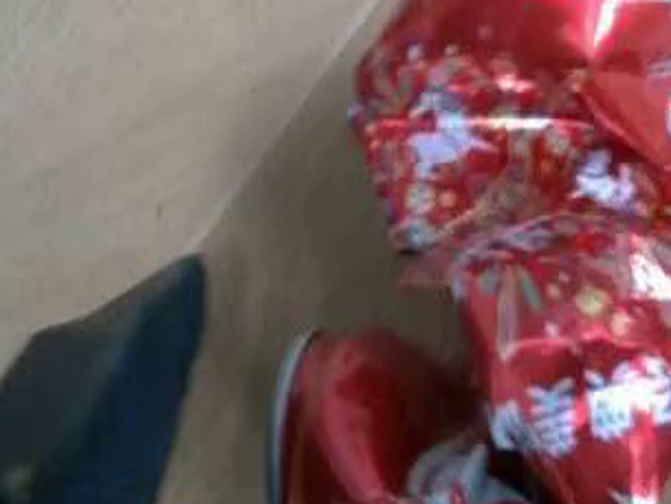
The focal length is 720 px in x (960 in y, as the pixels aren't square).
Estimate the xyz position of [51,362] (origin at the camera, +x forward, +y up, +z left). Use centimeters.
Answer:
(9.3, -1.0, 3.5)

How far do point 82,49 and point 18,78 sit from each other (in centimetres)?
2.0

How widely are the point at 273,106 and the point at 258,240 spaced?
0.027 m

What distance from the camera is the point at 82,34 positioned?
0.206 meters

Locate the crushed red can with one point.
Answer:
[540,322]

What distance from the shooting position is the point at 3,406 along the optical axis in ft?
0.286

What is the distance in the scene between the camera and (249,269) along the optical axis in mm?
180

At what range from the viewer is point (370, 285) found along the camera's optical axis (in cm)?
16.8

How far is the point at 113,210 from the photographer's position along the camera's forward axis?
193 millimetres

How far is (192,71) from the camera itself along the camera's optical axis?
0.195 meters

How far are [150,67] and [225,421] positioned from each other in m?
0.075

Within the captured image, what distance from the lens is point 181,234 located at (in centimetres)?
18.7

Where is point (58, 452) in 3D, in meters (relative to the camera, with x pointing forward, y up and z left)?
(0.080, -0.016, 0.030)

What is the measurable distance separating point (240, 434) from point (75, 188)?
0.227 ft

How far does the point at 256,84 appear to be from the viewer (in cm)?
18.9
